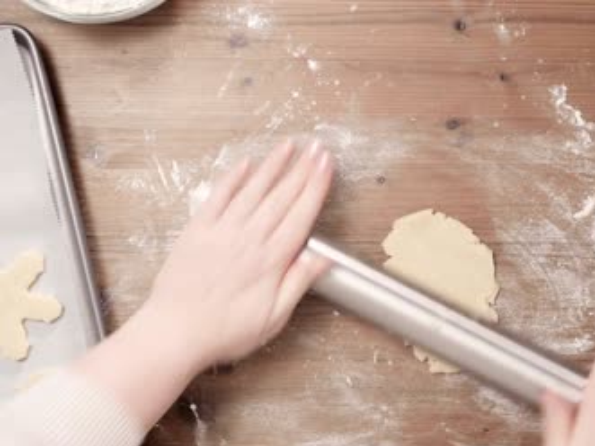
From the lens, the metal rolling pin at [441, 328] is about 107.3 centimetres away.
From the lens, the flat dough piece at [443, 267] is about 112.5 centimetres away.
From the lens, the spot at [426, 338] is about 107.7 centimetres away.
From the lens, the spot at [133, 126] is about 112.9 centimetres away.
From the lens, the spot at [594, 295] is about 113.7 centimetres away.
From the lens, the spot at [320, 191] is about 109.7 centimetres away.
